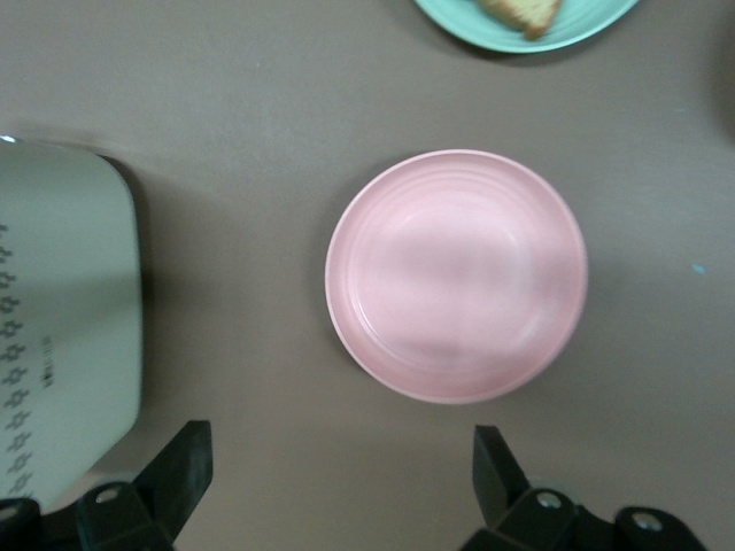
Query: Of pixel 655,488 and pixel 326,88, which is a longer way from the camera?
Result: Pixel 655,488 is deeper.
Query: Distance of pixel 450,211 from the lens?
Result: 34.9cm from the camera.
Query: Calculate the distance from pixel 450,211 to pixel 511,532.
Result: Estimated: 28.2cm.
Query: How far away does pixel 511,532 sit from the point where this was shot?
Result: About 9.0cm.
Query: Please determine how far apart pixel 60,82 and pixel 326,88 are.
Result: approx 20.5cm
